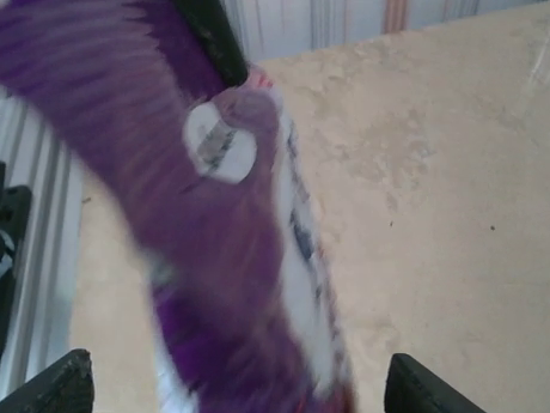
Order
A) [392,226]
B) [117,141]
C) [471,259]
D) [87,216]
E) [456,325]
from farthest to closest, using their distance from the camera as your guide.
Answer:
1. [87,216]
2. [392,226]
3. [471,259]
4. [456,325]
5. [117,141]

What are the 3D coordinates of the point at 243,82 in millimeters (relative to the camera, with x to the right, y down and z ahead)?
(-6, -22, 84)

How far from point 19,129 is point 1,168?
0.431ft

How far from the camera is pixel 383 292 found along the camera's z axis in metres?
0.380

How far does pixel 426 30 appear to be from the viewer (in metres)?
0.627

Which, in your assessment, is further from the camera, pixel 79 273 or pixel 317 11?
pixel 317 11

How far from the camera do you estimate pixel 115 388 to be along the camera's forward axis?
34.4 cm

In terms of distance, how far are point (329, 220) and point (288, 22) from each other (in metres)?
0.349

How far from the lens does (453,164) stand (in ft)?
1.530

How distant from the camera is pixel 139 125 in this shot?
0.064 m

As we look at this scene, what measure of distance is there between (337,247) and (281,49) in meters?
0.377

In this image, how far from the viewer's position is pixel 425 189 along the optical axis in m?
0.449

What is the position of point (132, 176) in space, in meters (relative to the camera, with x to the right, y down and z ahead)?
(-0.019, -0.004, 0.062)

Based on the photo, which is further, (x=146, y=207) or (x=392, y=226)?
(x=392, y=226)

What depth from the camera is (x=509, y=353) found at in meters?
0.341

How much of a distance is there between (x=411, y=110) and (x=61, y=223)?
1.277ft

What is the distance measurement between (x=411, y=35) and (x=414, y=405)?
0.614m

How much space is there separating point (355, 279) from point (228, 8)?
41.8 centimetres

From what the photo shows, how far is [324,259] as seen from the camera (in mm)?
406

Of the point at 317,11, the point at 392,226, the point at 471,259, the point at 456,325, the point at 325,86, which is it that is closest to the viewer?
the point at 456,325

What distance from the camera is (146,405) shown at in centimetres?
33.5

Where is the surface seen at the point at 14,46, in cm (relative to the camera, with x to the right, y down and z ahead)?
(-3.0, -1.8, 5.2)

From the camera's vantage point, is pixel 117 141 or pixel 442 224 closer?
pixel 117 141
